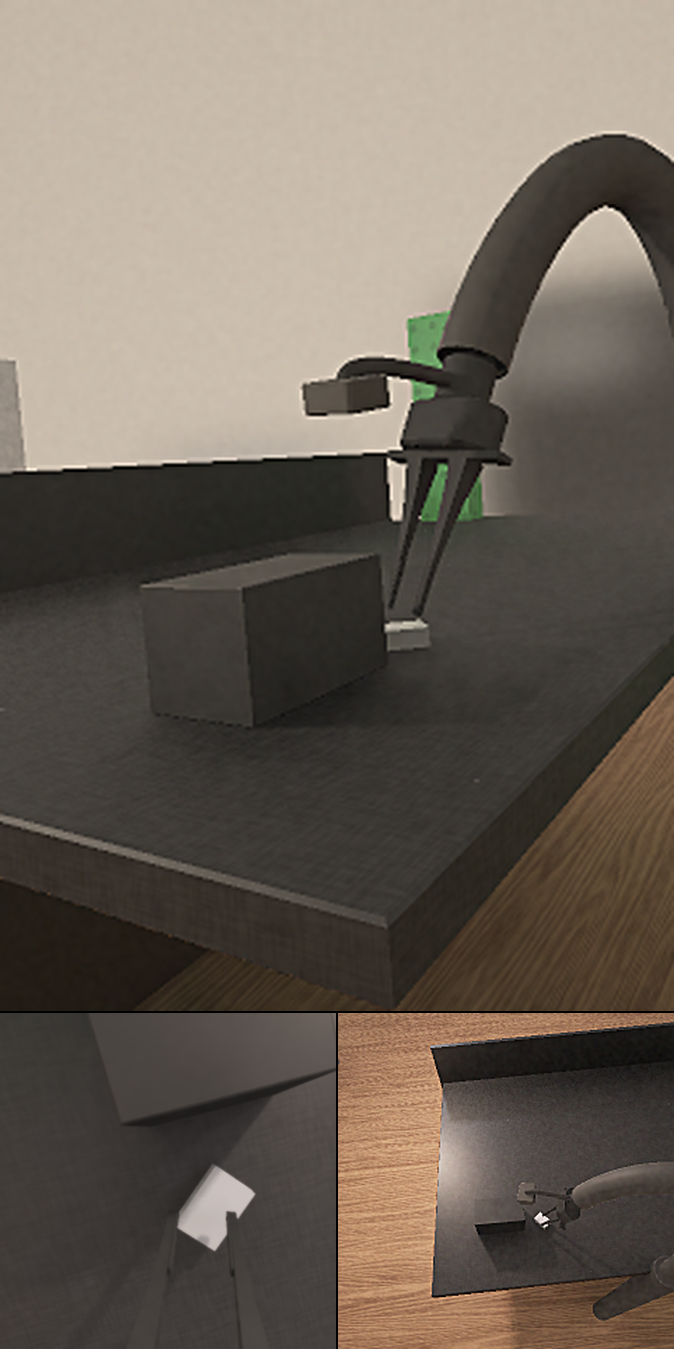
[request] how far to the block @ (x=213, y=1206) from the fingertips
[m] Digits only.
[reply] 0.014
